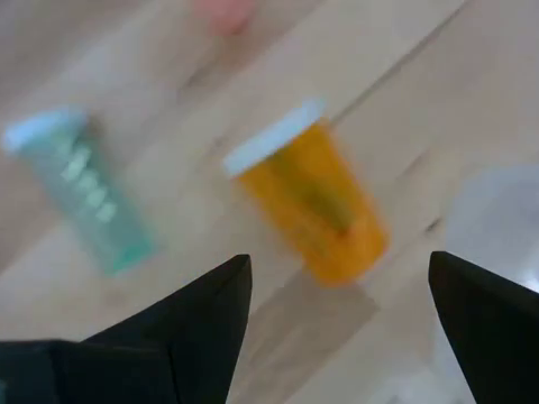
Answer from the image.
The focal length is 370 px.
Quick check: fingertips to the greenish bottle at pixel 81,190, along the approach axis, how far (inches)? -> ~1.8 inches
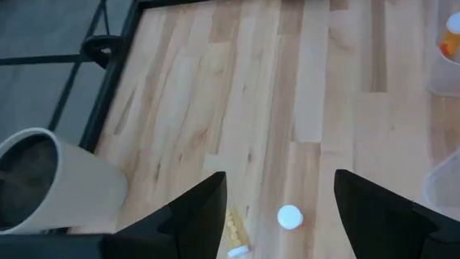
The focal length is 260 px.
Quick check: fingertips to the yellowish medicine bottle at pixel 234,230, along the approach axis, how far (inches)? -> ~8.0 inches
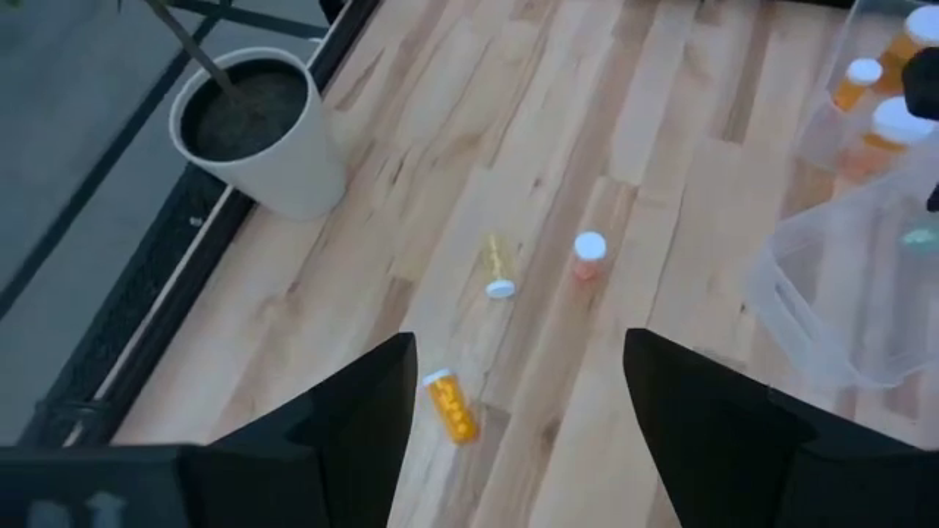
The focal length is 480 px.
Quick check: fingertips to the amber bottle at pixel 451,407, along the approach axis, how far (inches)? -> ~10.3 inches
